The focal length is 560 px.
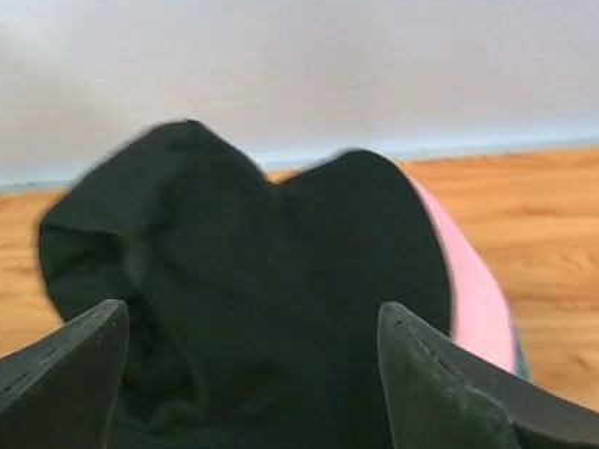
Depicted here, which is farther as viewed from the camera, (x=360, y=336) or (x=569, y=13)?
(x=569, y=13)

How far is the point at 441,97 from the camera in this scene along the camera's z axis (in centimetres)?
64.3

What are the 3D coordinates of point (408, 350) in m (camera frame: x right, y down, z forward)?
(0.022, 0.026, 0.116)

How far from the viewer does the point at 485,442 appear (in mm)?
74

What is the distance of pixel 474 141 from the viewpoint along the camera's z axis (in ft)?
2.229

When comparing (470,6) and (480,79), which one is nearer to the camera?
(470,6)

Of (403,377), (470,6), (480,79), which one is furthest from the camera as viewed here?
(480,79)

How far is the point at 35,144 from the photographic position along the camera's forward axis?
734 millimetres

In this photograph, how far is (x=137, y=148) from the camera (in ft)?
0.871

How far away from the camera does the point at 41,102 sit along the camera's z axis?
0.679 m

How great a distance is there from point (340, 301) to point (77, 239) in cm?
14.0

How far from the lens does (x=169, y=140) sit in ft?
0.848

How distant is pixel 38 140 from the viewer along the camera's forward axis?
0.727m

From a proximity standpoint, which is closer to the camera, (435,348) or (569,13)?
(435,348)

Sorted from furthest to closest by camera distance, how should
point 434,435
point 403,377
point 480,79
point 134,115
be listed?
point 134,115 > point 480,79 > point 403,377 > point 434,435

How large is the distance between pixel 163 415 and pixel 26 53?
508 mm

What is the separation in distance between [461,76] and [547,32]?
92 mm

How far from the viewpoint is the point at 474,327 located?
286 mm

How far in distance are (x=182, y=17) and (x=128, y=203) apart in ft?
1.346

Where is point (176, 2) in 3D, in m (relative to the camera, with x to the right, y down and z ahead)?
(-0.125, -0.226, 0.570)

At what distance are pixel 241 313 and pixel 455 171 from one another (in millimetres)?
481

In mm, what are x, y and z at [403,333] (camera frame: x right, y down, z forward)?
(23, 24, 122)

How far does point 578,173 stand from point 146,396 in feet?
1.730
